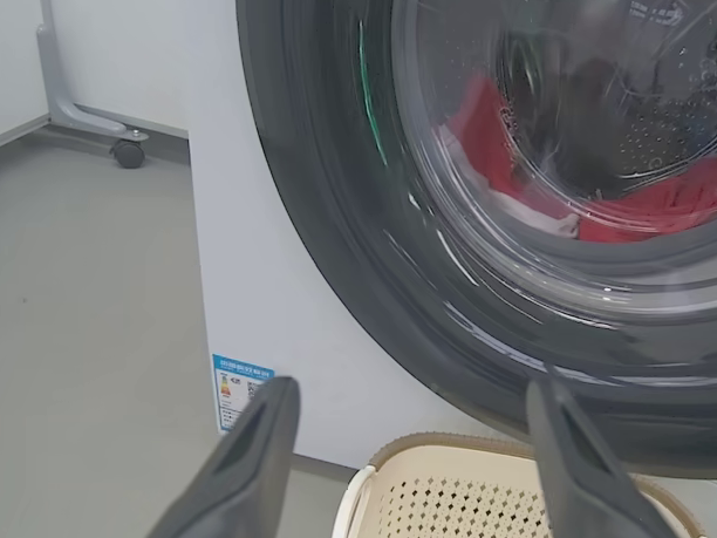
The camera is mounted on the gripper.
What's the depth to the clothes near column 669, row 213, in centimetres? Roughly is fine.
Roughly 39 centimetres from the viewpoint.
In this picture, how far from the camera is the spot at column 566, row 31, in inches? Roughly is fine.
Somewhere near 15 inches.
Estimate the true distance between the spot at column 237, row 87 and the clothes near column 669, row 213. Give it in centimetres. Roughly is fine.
Somewhere around 30 centimetres.
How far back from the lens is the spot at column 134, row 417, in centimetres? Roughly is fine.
That's 61 centimetres.
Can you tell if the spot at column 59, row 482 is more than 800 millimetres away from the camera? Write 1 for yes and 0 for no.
0
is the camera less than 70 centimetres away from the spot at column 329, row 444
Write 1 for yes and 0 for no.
1
